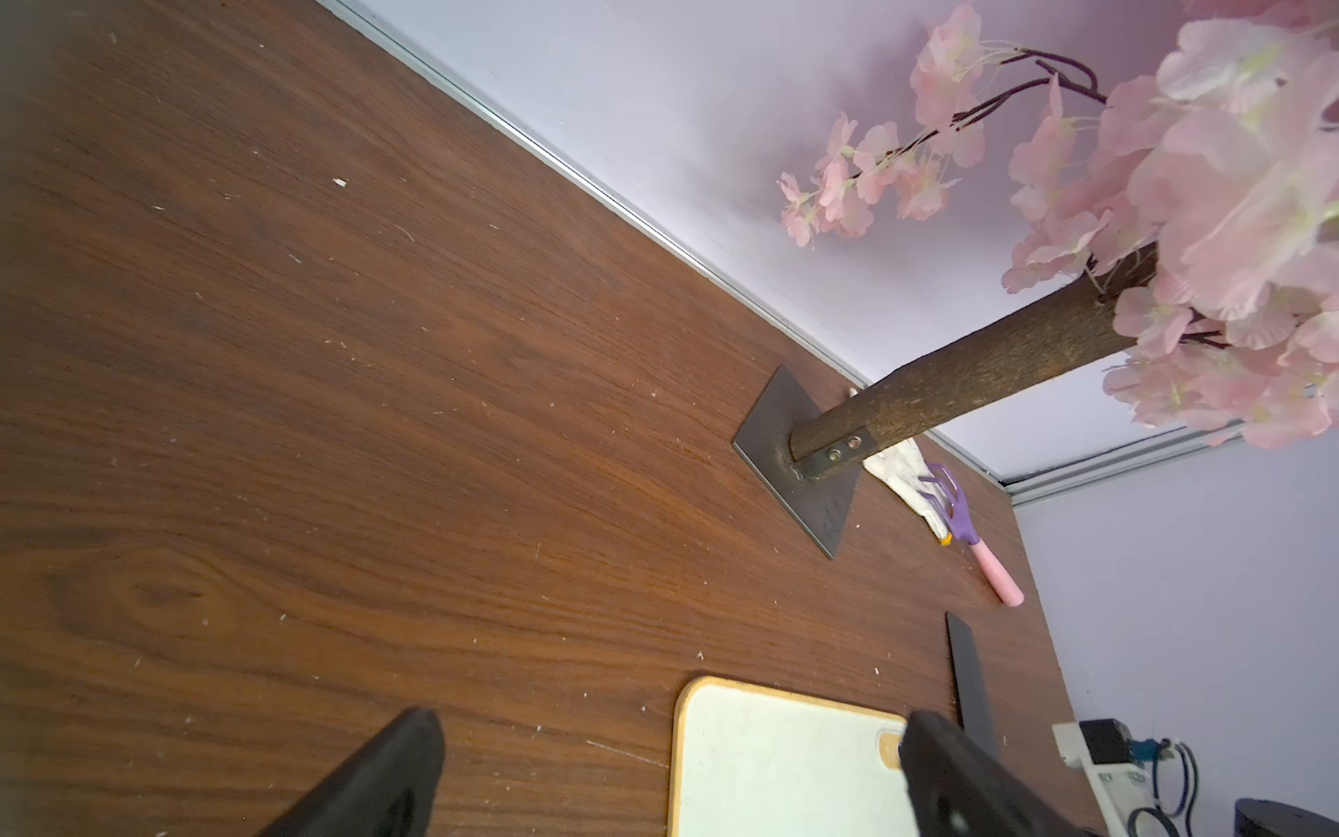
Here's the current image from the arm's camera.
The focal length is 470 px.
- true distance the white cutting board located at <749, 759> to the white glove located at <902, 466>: 15.0 inches.
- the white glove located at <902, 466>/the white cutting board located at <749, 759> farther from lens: The white glove.
